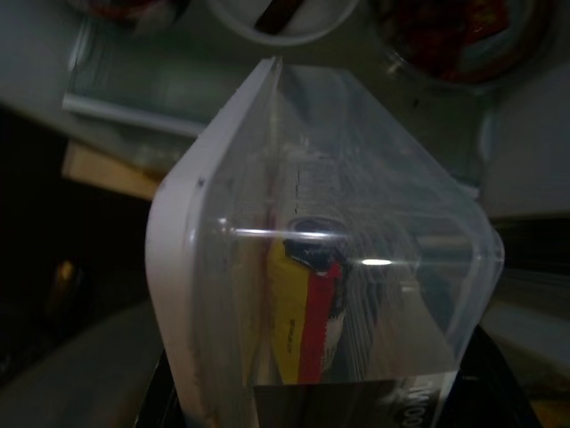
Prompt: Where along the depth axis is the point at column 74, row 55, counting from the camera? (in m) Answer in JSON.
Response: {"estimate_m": 0.336}

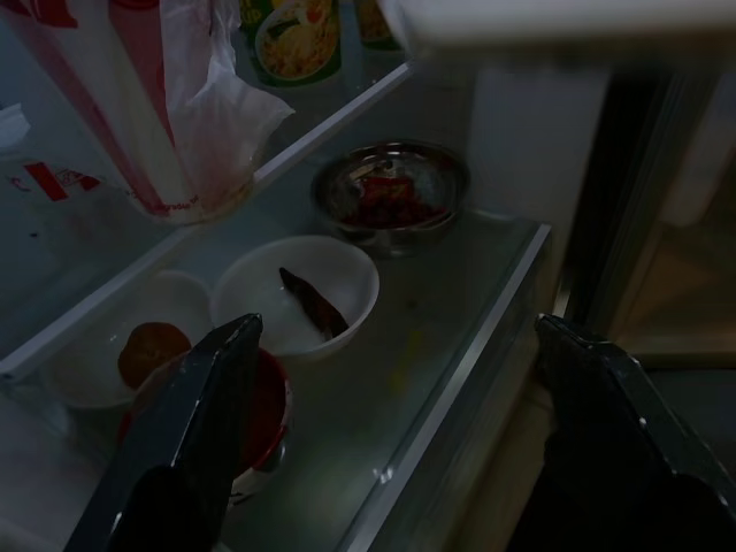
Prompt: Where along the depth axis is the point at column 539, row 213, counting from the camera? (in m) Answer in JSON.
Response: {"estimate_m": 0.564}

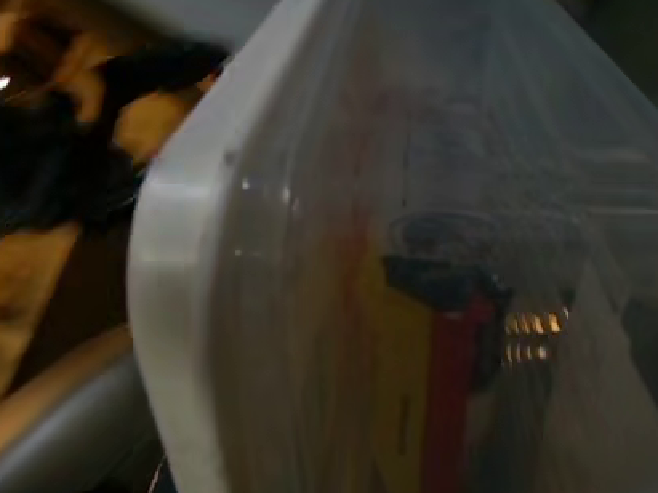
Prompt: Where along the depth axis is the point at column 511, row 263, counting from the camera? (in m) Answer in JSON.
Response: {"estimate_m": 0.061}

